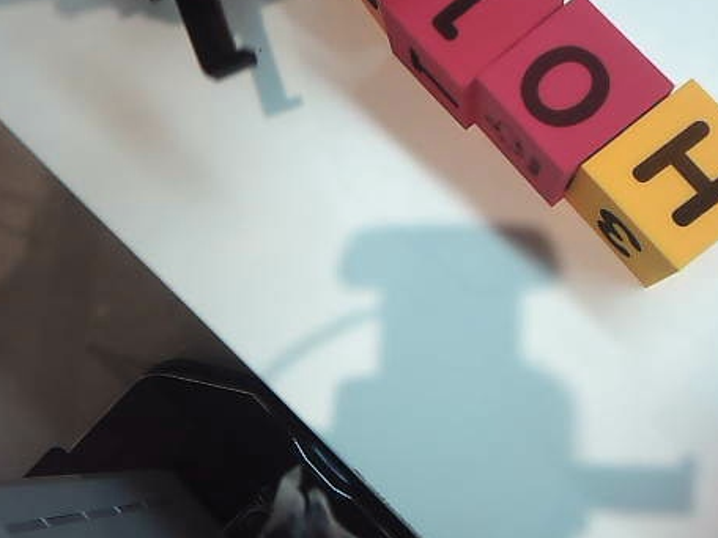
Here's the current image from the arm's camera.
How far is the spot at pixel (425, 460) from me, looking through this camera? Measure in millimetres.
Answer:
Roughly 296 millimetres
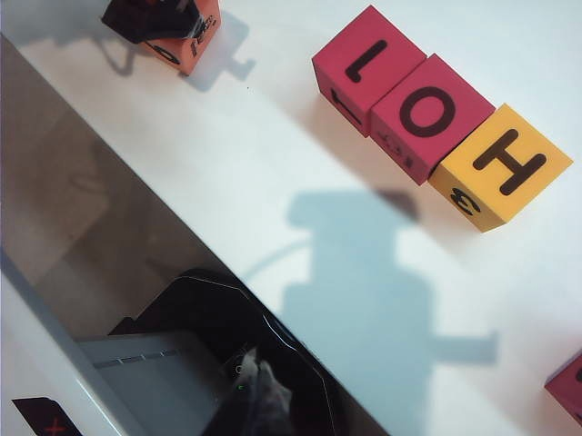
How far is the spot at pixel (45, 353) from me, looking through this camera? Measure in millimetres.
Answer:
Roughly 322 millimetres
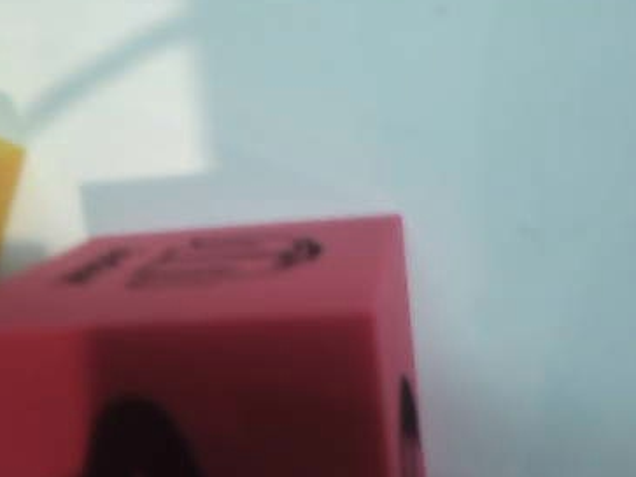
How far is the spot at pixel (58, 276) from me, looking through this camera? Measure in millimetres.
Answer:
Roughly 104 millimetres
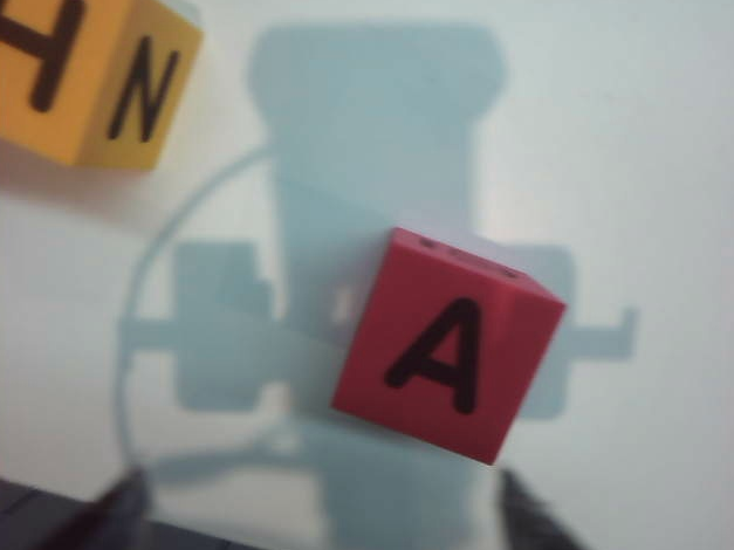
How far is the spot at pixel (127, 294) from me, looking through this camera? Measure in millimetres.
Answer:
Roughly 204 millimetres
